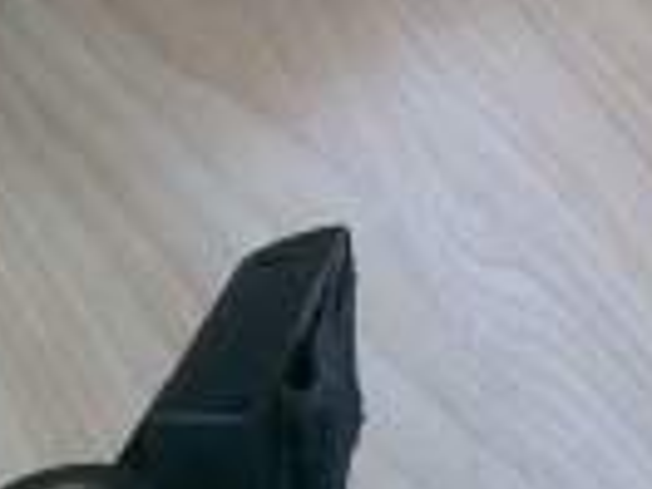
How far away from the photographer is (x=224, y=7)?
0.883 feet

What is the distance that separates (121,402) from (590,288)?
104 millimetres

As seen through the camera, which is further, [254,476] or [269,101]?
[269,101]

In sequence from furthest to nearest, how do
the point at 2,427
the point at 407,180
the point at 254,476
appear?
the point at 407,180, the point at 2,427, the point at 254,476

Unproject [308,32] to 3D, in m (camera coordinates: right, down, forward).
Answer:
(-0.003, -0.052, 0.268)

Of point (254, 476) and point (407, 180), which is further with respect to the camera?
point (407, 180)

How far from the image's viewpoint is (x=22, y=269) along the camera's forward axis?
23.3cm

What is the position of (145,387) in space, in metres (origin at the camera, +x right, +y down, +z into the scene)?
(-0.035, 0.029, 0.223)

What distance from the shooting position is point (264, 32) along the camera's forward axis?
26.7 cm

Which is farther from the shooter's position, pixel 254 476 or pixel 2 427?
pixel 2 427

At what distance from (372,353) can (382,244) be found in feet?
0.087

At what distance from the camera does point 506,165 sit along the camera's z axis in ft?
0.834

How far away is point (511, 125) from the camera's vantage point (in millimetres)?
260

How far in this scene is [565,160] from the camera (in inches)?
10.08

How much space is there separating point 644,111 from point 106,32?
0.133 m

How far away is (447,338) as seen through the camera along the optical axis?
0.762 feet

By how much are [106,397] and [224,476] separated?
156 mm

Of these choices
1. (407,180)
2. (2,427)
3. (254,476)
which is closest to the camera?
(254,476)

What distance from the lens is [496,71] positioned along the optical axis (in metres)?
0.267

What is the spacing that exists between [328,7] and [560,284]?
0.092 metres

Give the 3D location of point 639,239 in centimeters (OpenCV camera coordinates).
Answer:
(7.5, -0.1, 24.7)

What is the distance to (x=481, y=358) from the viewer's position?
231mm

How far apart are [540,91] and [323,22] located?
0.187ft
